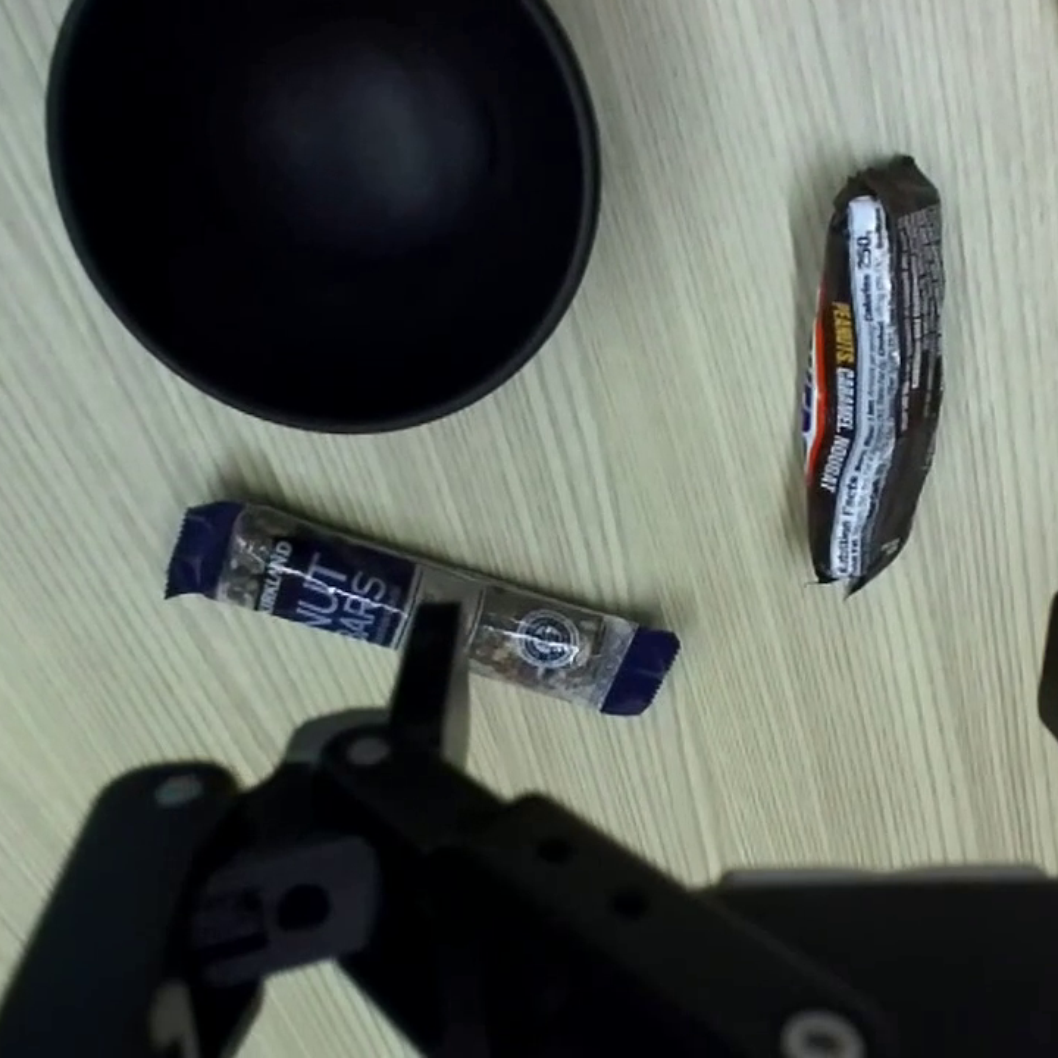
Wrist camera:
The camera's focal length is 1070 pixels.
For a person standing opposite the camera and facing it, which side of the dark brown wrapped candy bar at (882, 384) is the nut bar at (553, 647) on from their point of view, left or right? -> right
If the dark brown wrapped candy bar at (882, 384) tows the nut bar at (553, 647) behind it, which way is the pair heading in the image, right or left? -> right
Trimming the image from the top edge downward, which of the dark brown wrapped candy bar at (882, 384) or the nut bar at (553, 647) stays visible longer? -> the nut bar
